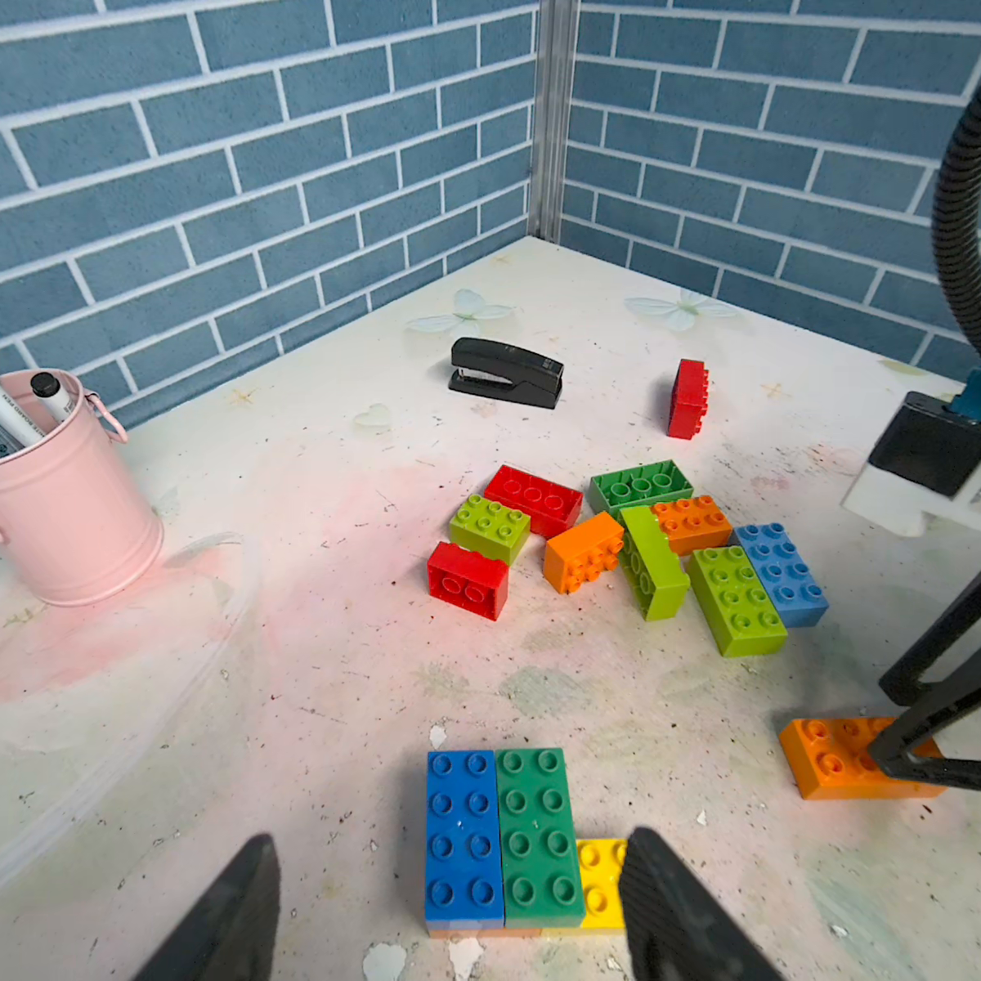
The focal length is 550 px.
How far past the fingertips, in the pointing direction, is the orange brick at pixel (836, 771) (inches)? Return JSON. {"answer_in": 4.8}
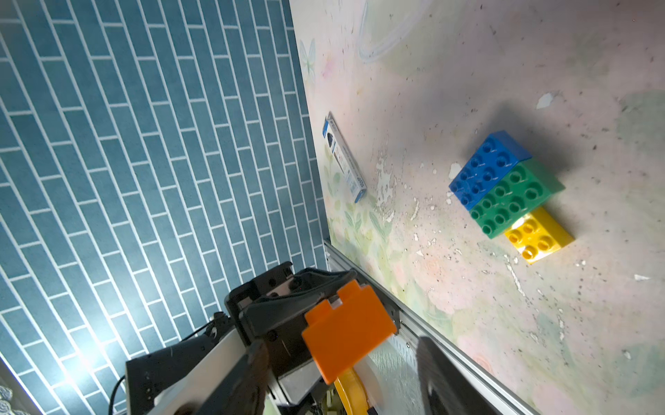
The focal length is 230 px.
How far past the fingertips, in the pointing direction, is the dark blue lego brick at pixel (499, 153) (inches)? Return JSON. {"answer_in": 5.3}
